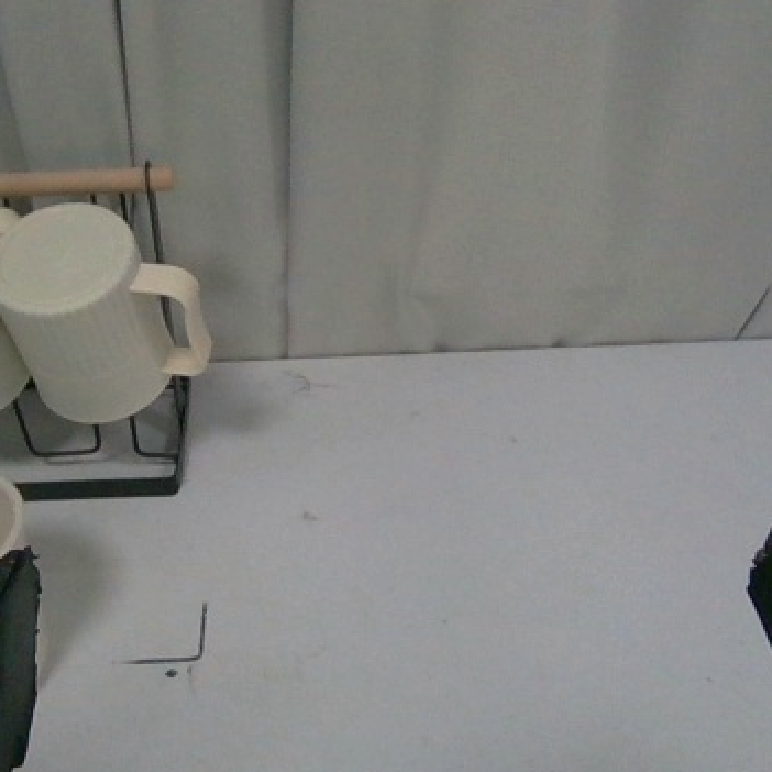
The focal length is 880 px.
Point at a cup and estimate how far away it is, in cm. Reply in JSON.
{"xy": [75, 291], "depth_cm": 41.4}
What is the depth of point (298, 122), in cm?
52.4
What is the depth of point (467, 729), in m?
0.38
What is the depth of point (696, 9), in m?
0.50
